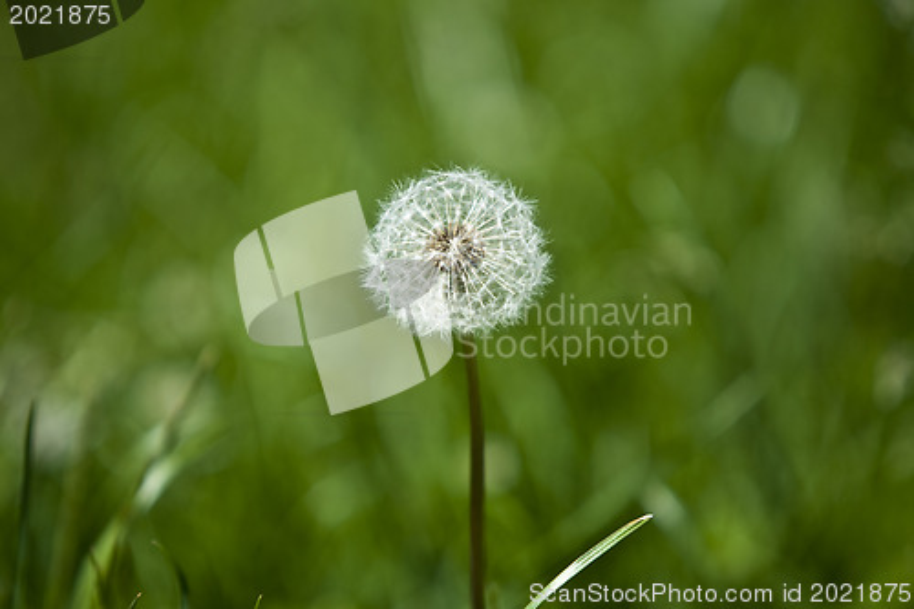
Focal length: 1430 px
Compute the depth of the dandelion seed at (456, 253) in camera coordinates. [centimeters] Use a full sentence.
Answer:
Along the camera's viewing axis, the dandelion seed at (456, 253) is 33.8 cm out.
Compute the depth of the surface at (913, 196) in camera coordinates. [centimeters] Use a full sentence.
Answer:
Along the camera's viewing axis, the surface at (913, 196) is 48.4 cm out.
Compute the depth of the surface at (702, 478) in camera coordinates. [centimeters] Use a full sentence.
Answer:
Along the camera's viewing axis, the surface at (702, 478) is 42.5 cm out.
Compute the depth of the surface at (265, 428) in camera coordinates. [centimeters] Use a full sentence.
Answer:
Along the camera's viewing axis, the surface at (265, 428) is 45.2 cm out.
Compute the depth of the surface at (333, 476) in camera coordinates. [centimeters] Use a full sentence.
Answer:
Along the camera's viewing axis, the surface at (333, 476) is 43.7 cm out.
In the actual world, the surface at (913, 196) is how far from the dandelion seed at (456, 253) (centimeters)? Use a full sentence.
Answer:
In the real scene, the surface at (913, 196) and the dandelion seed at (456, 253) are separated by 21.4 cm, point to point.
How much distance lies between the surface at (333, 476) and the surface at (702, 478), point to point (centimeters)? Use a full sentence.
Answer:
The Euclidean distance from the surface at (333, 476) to the surface at (702, 478) measures 11.1 cm.
